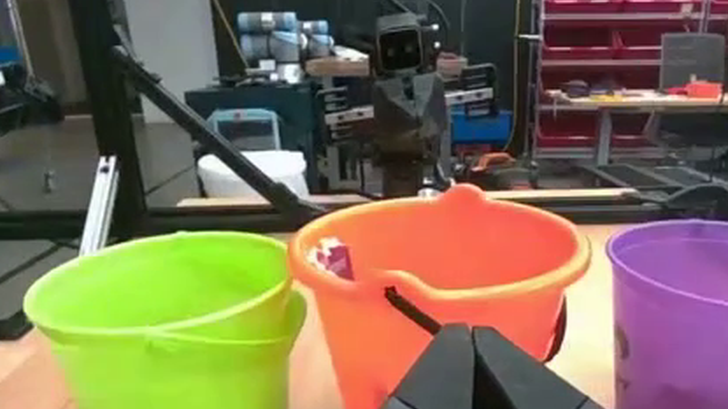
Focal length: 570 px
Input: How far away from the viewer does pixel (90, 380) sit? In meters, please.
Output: It's about 0.285 meters away.
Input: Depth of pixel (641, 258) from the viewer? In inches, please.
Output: Maybe 14.7 inches.
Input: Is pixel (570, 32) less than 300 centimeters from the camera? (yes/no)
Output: no
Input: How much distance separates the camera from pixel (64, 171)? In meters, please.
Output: Roughly 4.217 meters from the viewpoint.
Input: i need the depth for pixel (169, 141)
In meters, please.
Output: It's 4.827 meters away.
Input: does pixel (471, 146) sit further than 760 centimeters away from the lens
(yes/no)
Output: no
